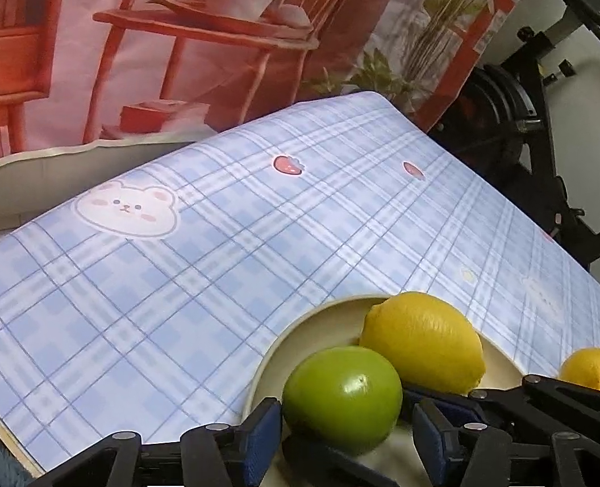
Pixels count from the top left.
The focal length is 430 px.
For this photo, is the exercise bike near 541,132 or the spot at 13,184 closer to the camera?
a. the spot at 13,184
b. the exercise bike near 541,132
a

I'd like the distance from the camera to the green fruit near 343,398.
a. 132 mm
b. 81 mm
a

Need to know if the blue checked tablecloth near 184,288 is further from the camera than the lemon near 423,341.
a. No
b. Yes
b

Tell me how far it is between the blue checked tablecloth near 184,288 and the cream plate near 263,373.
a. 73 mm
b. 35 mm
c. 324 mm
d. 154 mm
a

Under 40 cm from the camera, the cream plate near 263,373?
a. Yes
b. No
a

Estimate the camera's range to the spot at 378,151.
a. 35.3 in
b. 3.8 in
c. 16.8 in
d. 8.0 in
c

